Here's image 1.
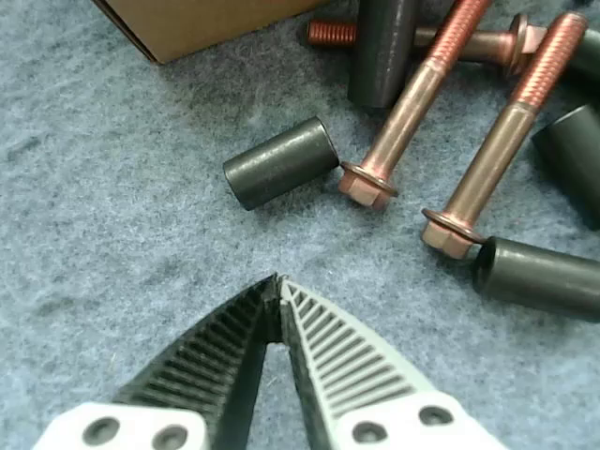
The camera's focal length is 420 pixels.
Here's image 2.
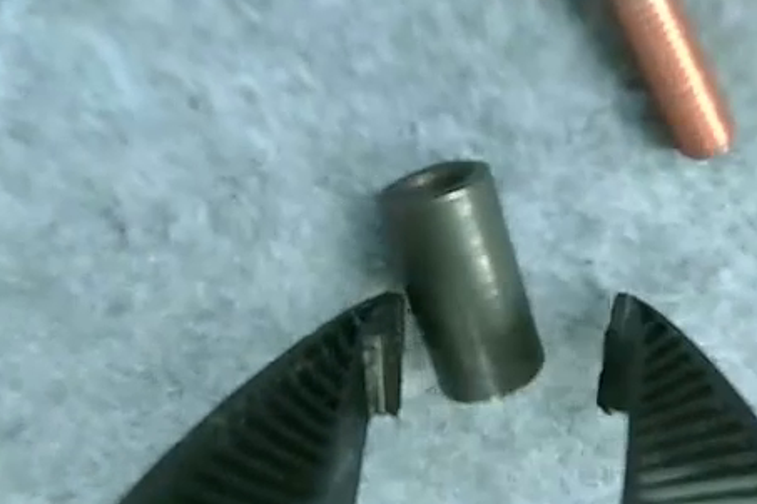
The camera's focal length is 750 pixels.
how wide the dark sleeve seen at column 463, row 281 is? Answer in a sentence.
The estimated width of the dark sleeve seen at column 463, row 281 is 1.7 cm.

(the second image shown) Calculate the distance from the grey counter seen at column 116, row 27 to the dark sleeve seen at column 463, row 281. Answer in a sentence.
The segment joining the grey counter seen at column 116, row 27 and the dark sleeve seen at column 463, row 281 has a length of 6.4 cm.

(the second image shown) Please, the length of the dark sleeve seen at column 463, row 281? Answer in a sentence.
The length of the dark sleeve seen at column 463, row 281 is about 3.6 cm.

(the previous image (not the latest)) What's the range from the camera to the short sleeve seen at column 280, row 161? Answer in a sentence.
Along the camera's viewing axis, the short sleeve seen at column 280, row 161 is 13.0 cm out.

